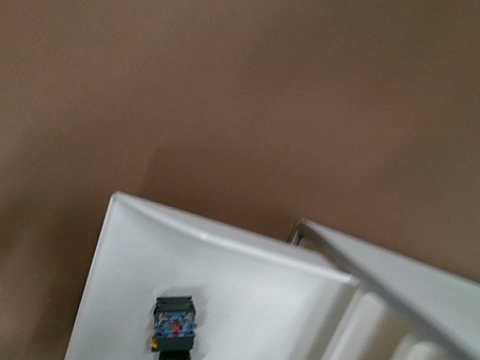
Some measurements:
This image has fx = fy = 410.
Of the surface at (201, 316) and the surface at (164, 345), the surface at (201, 316) is lower.
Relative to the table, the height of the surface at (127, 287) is 8.4 centimetres.
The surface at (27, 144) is 0.0 centimetres above the table.
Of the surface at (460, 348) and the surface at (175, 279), the surface at (460, 348) is higher.
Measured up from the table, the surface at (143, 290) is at 8.4 centimetres.
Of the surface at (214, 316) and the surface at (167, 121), the surface at (214, 316) is higher.
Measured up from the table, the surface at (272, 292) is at 8.6 centimetres.
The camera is 41.5 centimetres above the table.
